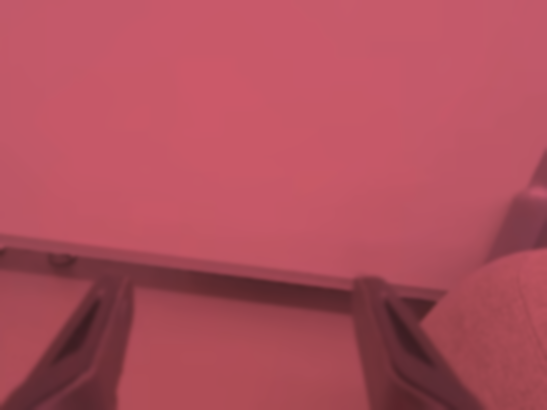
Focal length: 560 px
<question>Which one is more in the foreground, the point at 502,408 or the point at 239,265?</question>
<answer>Closer: the point at 502,408</answer>
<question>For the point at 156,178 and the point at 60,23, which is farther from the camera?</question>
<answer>The point at 156,178 is deeper.</answer>
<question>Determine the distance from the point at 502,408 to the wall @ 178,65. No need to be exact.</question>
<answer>41 centimetres or so.</answer>
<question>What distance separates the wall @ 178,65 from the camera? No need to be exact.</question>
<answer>That's 55 centimetres.</answer>
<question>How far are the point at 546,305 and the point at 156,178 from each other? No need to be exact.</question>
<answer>Close to 42 centimetres.</answer>
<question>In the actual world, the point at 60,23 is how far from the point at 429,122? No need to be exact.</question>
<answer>roughly 37 centimetres</answer>
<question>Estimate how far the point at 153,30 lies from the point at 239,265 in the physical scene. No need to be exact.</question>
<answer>It's about 29 centimetres.</answer>
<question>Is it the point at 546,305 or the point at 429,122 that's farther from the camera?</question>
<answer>Farther: the point at 429,122</answer>
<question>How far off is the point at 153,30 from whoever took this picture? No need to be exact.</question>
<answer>53 centimetres from the camera.</answer>
